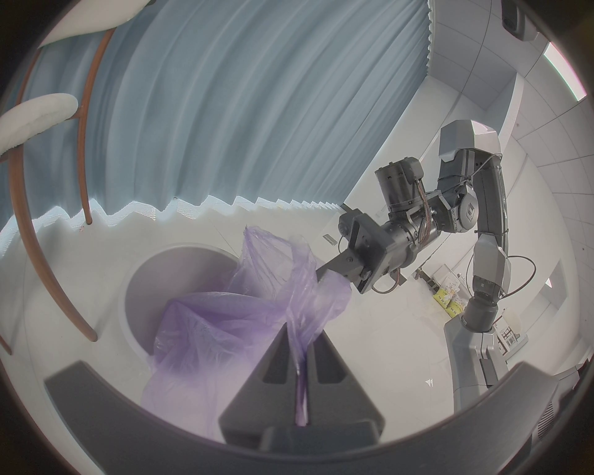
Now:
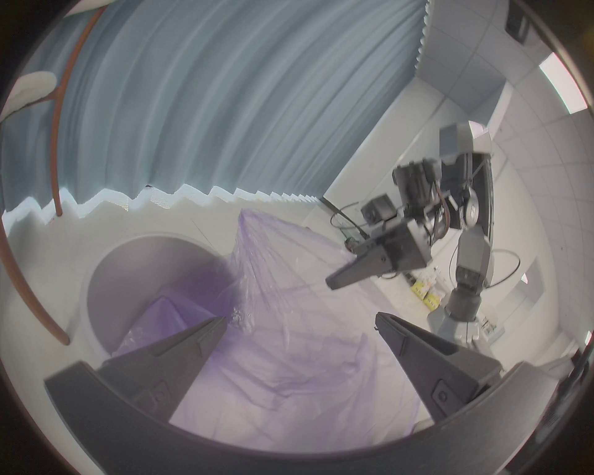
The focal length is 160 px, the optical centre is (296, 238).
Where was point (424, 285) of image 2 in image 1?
[448, 293]
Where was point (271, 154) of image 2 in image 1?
[290, 164]
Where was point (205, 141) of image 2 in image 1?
[227, 154]
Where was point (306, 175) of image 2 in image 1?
[326, 182]
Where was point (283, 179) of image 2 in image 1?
[303, 187]
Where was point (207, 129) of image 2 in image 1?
[228, 143]
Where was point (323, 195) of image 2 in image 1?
[343, 201]
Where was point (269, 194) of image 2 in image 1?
[289, 202]
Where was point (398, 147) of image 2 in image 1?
[418, 149]
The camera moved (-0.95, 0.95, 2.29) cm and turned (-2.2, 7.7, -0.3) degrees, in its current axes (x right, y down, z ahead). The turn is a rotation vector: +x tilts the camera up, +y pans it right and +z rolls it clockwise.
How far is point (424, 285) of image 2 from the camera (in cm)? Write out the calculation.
In image 1: (448, 293)
Lens distortion: too large to triangulate
Depth: about 191.0 cm
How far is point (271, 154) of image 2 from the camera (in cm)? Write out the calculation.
In image 1: (290, 164)
Lens distortion: too large to triangulate
Depth: about 97.9 cm
